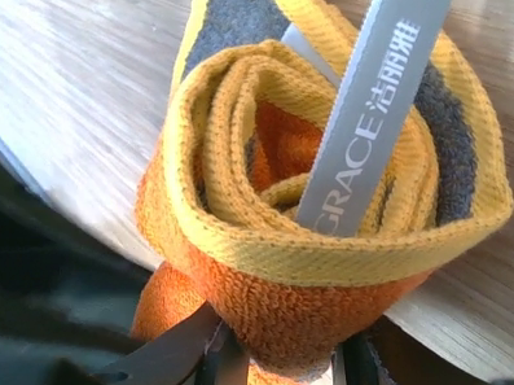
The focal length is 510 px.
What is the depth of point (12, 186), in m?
0.16
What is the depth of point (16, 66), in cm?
38.5
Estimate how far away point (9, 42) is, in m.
0.38
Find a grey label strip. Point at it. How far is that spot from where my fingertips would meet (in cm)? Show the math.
Where the fingertips would meet: at (291, 289), depth ~ 14.9 cm
Grey label strip: at (409, 7), depth ~ 8.0 cm
Forward = object depth - fingertip depth = 8.0 - 14.9 = -6.9 cm
Right of the fingertips ~ 2.0 cm
Down from the fingertips ~ -5.3 cm
Straight-line distance = sqrt(forward**2 + right**2 + down**2) = sqrt((-6.9)**2 + 2.0**2 + (-5.3)**2) = 8.9 cm
